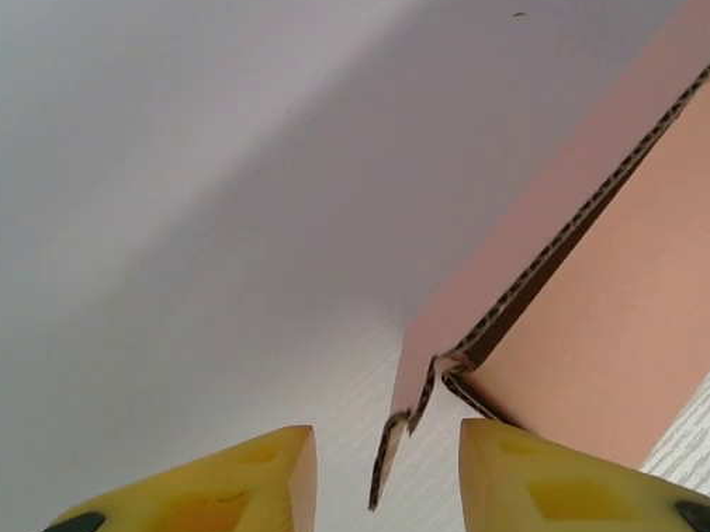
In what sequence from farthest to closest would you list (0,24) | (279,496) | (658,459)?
(0,24) → (658,459) → (279,496)

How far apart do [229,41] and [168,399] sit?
0.493ft

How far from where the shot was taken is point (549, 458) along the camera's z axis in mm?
75

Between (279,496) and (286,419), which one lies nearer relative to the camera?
(279,496)

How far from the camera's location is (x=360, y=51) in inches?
9.07

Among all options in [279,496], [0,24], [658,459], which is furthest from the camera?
[0,24]

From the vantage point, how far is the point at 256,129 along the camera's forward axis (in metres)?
0.23

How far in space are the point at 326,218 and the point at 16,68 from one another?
0.15m

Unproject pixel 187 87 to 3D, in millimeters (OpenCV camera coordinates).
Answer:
(-71, -76, 233)

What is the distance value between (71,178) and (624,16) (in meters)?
0.24

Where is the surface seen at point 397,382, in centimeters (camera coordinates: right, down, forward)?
(1.6, 4.4, 21.1)

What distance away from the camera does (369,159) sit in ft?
0.73

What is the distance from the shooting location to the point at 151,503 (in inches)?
2.71

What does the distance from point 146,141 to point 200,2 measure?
0.07 meters

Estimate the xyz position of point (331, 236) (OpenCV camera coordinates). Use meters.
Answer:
(-0.009, -0.012, 0.221)

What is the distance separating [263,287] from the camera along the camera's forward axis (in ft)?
0.72

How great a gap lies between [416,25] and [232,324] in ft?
0.48

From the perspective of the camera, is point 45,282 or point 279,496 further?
point 45,282

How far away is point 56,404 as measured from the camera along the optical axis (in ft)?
0.72

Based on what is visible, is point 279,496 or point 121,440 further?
point 121,440

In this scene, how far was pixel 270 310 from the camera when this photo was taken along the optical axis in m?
0.22

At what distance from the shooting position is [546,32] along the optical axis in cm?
22.7
